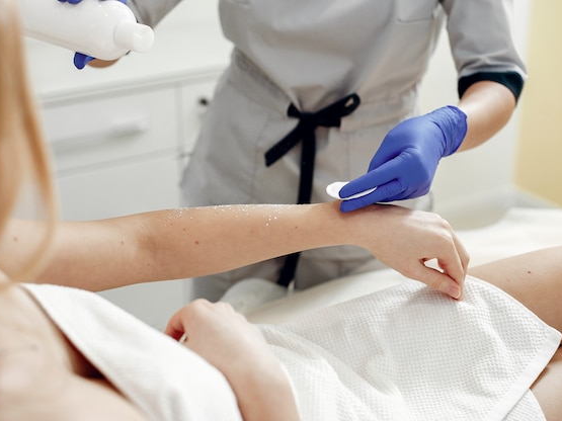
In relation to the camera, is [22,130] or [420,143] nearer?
[22,130]

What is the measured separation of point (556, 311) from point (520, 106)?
6.69 ft

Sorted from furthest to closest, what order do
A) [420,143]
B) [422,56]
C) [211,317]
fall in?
[422,56] > [420,143] > [211,317]

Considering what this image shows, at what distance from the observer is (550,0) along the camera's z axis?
2.95 meters

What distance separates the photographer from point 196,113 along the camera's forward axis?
7.84 feet

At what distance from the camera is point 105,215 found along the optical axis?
2.34 metres

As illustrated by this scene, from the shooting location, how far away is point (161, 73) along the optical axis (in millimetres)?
2278

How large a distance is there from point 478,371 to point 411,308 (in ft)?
0.44

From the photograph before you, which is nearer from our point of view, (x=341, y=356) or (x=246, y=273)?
(x=341, y=356)

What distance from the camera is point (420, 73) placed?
1.58 meters

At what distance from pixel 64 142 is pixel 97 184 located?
18 cm

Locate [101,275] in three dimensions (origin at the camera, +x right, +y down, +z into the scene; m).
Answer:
(-0.26, 0.10, 1.20)

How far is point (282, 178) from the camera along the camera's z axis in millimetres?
1592

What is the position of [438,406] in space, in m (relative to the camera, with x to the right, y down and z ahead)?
(0.22, 0.27, 1.15)

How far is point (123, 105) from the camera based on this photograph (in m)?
2.25

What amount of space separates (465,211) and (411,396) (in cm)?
219

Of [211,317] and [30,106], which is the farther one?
[211,317]

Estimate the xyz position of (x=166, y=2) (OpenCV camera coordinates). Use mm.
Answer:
(-207, -377, 1496)

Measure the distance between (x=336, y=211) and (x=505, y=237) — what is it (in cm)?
60

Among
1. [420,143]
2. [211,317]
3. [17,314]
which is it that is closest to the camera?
[17,314]

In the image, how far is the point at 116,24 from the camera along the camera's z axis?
117 centimetres

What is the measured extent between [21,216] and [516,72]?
0.94 meters

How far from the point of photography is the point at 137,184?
7.74 feet
